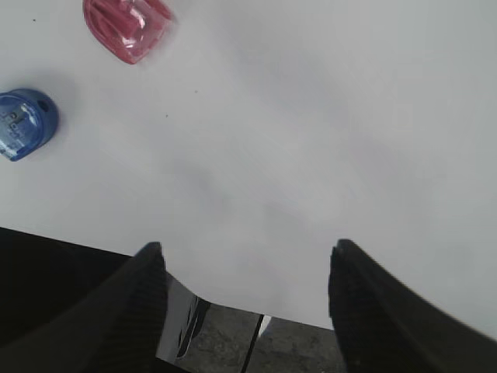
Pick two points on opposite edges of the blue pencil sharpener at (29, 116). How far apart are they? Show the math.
Actual size ~ 3.7 cm
Edges: (29, 89), (29, 152)
Size in pixels = 152 - 89 = 63 px
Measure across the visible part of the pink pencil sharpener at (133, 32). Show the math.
Actual size ~ 3.8 cm
Edges: (92, 32), (165, 32)
Size in pixels = 165 - 92 = 73 px
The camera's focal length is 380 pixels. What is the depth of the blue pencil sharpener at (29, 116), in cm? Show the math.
Distance from the camera = focal length * actual size / size in pixels = 380 * 3.7 / 63 = 22.3 cm
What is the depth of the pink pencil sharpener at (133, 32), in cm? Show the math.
Distance from the camera = focal length * actual size / size in pixels = 380 * 3.8 / 73 = 19.8 cm
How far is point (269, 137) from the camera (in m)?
0.24
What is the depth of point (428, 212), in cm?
25.8
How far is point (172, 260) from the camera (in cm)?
27.3
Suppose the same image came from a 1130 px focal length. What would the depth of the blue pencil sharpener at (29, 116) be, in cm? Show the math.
Distance from the camera = focal length * actual size / size in pixels = 1130 * 3.7 / 63 = 66.4 cm
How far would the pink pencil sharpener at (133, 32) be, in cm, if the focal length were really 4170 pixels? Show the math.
Distance from the camera = focal length * actual size / size in pixels = 4170 * 3.8 / 73 = 217.1 cm
